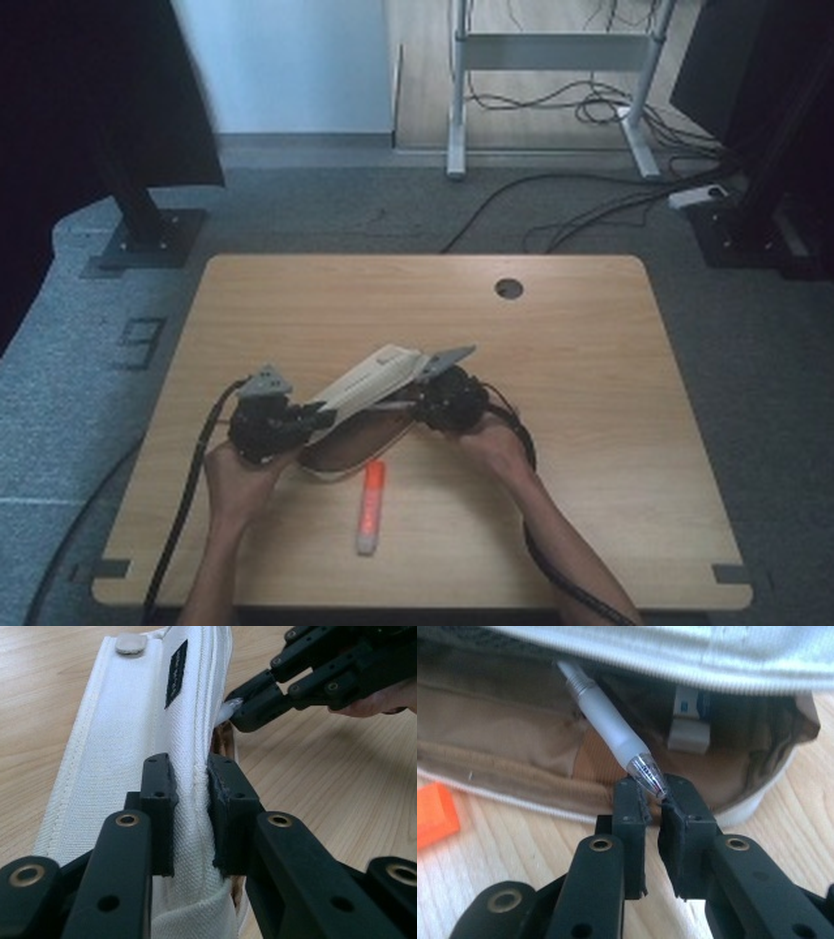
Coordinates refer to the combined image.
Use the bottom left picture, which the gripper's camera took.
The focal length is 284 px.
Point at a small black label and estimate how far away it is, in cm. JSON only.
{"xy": [175, 664], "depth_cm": 15.9}
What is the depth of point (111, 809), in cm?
17.2
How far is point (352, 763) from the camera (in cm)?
24.9
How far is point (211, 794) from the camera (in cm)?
9.9
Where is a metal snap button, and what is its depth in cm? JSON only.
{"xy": [131, 643], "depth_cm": 24.8}
